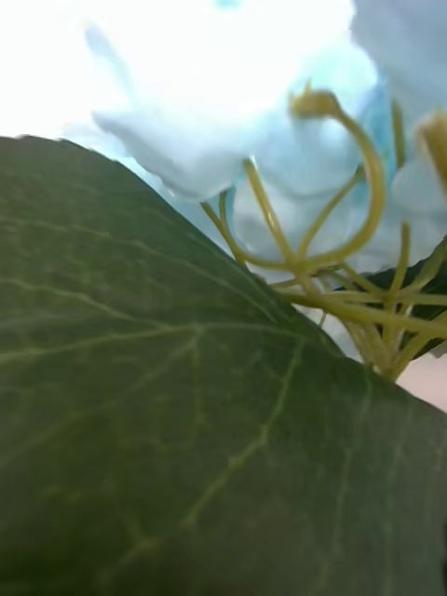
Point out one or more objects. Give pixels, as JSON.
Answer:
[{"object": "pale blue flower clusters", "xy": [279, 140]}, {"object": "broad leaf", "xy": [168, 418]}]

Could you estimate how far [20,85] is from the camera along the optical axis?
11.6 cm
